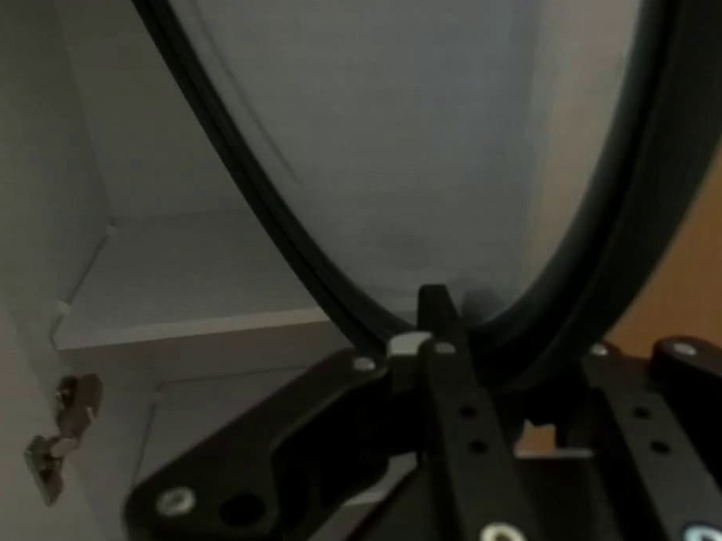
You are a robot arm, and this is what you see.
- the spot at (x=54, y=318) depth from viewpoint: 498 millimetres
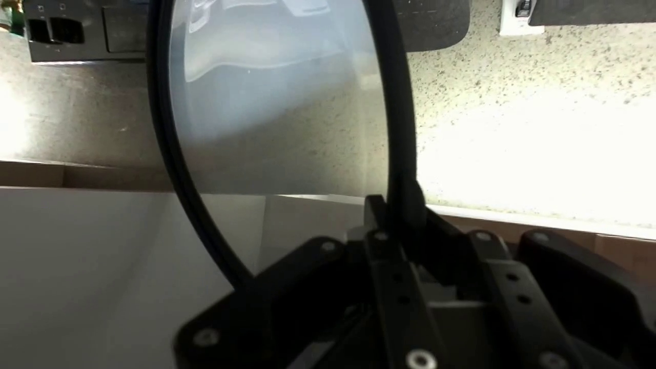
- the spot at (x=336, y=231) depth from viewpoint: 462 millimetres
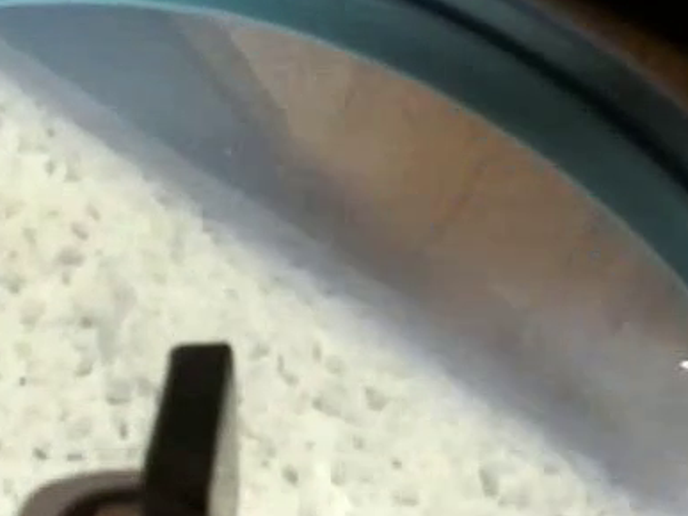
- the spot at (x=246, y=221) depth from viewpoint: 210 millimetres
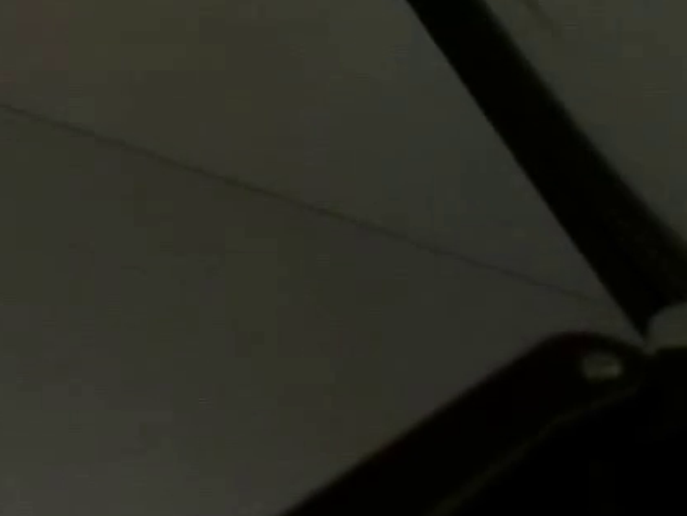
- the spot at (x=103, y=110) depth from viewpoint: 489 millimetres
